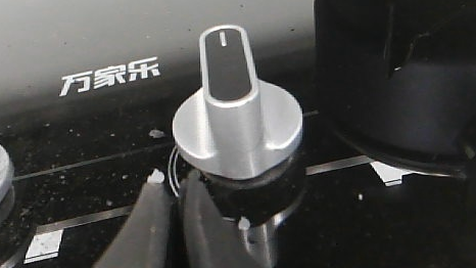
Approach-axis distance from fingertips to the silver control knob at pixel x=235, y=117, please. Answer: Approximately 3.2 centimetres.
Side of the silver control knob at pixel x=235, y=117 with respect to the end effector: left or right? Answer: Looks like right.
